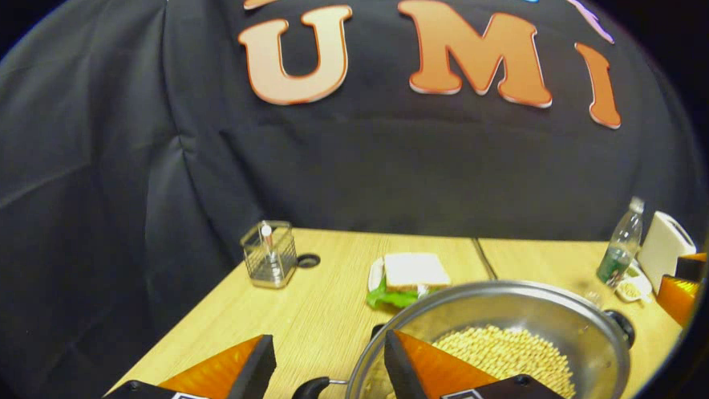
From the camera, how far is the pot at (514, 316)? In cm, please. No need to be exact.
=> Maybe 22 cm.
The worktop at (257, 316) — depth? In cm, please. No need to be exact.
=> 32 cm from the camera.
